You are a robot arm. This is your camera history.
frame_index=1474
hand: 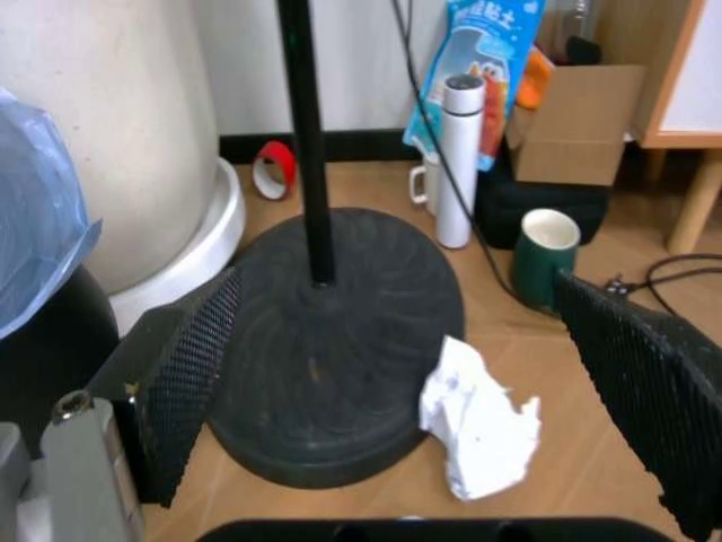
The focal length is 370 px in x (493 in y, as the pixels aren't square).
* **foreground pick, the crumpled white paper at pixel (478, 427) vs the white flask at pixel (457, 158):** the crumpled white paper
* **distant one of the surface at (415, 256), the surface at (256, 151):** the surface at (256, 151)
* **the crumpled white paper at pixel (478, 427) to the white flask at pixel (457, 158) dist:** 34.6 cm
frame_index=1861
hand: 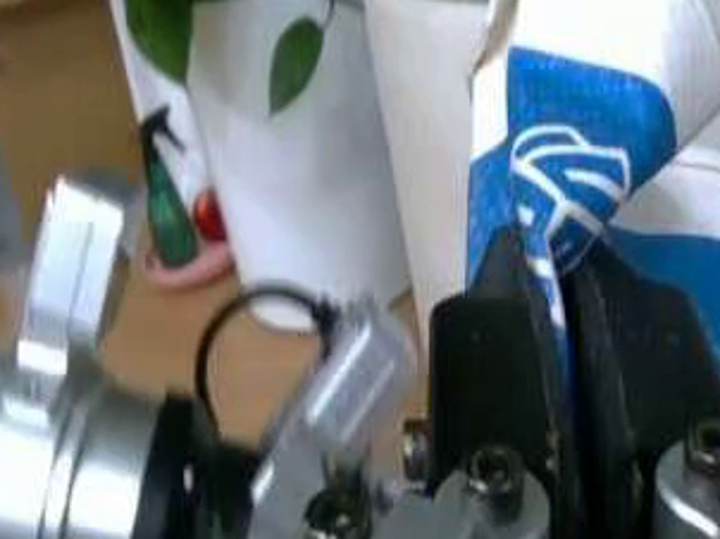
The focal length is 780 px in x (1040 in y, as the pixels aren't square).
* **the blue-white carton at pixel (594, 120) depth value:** 13.4 cm
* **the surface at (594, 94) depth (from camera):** 13.5 cm
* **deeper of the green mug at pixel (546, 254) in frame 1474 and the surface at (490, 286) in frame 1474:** the surface at (490, 286) in frame 1474
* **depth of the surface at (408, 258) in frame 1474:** 60.9 cm
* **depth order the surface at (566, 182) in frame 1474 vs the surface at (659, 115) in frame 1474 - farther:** the surface at (566, 182) in frame 1474
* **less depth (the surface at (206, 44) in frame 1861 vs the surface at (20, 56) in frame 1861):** the surface at (206, 44) in frame 1861
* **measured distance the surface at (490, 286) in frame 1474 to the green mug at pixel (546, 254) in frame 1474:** 11.1 cm
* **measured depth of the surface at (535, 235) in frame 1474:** 57.4 cm
